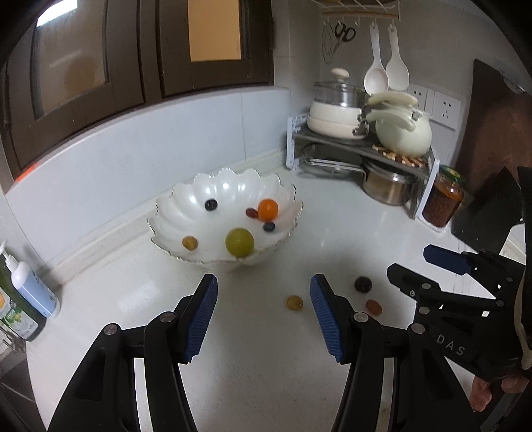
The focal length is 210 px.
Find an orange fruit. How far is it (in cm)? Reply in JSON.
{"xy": [268, 209], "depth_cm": 39.3}
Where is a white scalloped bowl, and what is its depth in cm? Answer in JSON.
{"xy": [182, 215], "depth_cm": 42.0}
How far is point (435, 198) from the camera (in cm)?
36.9
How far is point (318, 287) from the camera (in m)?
0.098
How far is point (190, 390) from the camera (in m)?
0.183
